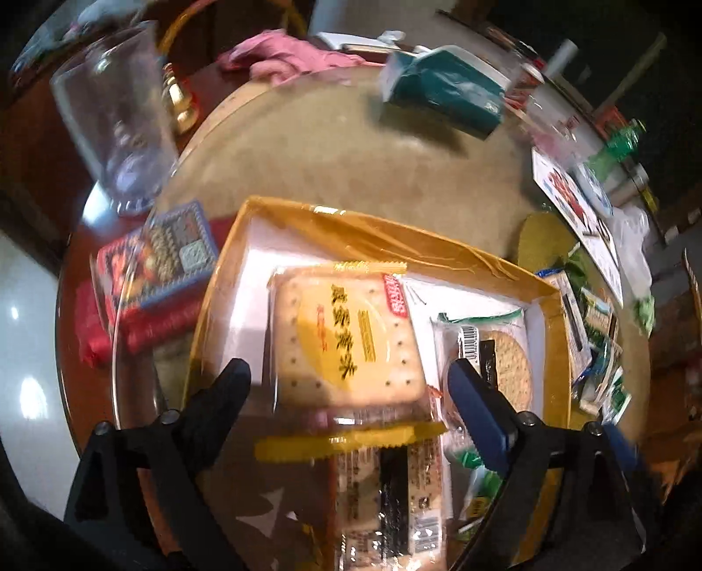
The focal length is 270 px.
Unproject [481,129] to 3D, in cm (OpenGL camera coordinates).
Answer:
(16.4, 19.7, -26.0)

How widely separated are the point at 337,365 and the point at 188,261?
10.9cm

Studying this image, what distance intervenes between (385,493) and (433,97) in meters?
0.338

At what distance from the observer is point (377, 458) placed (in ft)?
0.330

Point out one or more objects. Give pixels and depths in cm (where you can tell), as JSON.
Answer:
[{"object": "clear glass", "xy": [109, 118]}, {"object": "square cracker packet", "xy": [351, 333], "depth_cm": 11.7}, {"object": "gold box", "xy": [373, 237], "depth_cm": 14.0}, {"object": "red box", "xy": [145, 281], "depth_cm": 13.0}, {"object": "round cracker packet", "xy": [504, 364], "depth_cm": 15.2}]

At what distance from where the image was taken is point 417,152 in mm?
278

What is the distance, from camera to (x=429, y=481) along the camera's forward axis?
100 millimetres

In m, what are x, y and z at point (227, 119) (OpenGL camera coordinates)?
(-0.128, 0.180, -0.223)

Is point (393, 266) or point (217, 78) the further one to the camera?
point (217, 78)

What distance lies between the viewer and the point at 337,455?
0.096 meters

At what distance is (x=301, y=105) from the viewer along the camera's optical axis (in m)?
0.260

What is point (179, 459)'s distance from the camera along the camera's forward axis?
0.166 feet

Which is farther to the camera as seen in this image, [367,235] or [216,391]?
[367,235]

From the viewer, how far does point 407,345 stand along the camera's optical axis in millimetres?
123

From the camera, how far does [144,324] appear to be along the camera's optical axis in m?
0.130

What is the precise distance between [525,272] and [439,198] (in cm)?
13.6

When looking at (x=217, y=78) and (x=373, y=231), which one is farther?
(x=217, y=78)

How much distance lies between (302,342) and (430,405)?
0.209 feet
